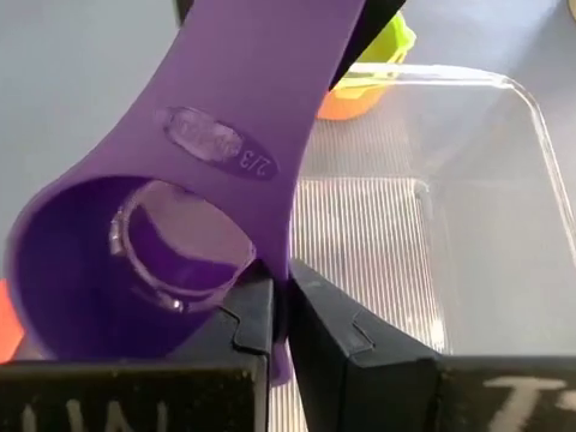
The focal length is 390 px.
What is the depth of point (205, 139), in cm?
8.8
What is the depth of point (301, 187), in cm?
27.9
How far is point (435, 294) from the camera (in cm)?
25.5
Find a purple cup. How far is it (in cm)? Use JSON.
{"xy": [120, 283], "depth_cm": 12.4}
